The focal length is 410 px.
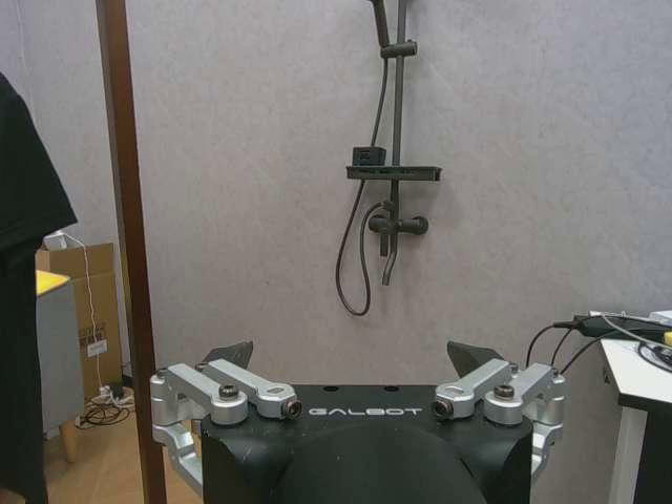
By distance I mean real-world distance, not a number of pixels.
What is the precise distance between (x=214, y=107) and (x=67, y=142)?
100.2cm

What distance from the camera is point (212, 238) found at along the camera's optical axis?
172.3 cm

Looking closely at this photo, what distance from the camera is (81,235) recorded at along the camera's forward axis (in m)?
2.156

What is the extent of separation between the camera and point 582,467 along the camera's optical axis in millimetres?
1219

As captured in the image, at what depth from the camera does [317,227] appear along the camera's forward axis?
4.910 feet

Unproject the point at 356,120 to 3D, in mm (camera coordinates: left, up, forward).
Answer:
(-84, 450, 1368)

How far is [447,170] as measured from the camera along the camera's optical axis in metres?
1.268

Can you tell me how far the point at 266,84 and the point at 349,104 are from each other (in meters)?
0.345

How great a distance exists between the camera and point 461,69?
1204mm

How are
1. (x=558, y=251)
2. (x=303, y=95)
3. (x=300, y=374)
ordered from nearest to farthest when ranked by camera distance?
(x=558, y=251) < (x=303, y=95) < (x=300, y=374)

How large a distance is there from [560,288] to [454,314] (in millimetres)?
318

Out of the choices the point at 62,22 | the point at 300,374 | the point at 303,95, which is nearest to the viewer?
the point at 303,95

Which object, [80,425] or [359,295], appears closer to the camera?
[359,295]

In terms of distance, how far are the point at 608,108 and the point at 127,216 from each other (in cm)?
118.4

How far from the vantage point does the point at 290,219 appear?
1.542 m

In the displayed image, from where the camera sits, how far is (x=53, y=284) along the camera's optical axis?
1.400 metres

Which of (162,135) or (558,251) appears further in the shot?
(162,135)

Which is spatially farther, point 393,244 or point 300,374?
point 300,374

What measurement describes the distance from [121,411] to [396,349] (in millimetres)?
1360

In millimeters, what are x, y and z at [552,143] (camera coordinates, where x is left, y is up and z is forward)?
(-615, 311, 1133)

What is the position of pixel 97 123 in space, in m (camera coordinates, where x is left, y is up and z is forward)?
(1.115, 0.628, 1.943)

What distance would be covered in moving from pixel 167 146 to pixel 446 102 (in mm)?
1173

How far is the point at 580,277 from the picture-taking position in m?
1.157
